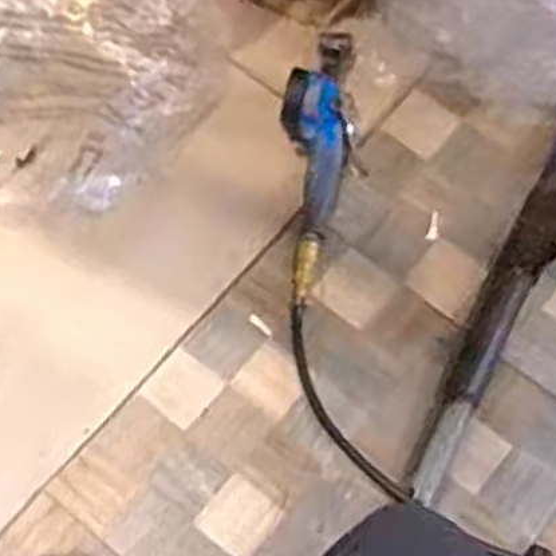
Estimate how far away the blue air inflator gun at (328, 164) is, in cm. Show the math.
Edges: (338, 31), (299, 305)
Actual size ~ 29.5 cm
Size in pixels = sqrt((338 - 299)**2 + (305 - 31)**2) = 277 px
Focal length ~ 960 px
Depth = focal length * actual size / size in pixels = 960 * 29.5 / 277 = 102.2 cm
